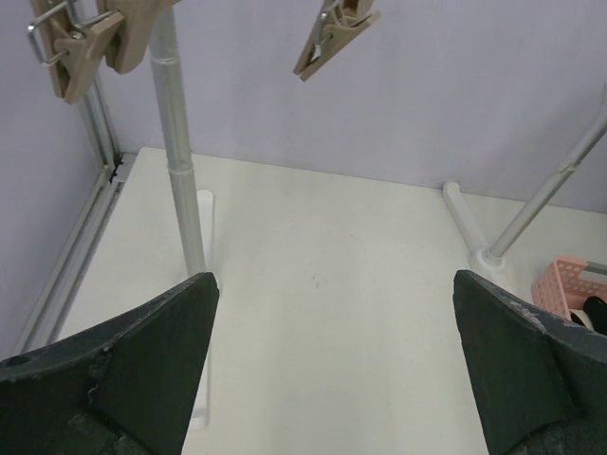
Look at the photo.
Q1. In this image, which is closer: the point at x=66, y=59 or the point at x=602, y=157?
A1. The point at x=66, y=59

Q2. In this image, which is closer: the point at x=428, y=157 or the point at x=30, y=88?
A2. The point at x=30, y=88

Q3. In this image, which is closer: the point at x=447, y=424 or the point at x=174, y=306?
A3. The point at x=174, y=306

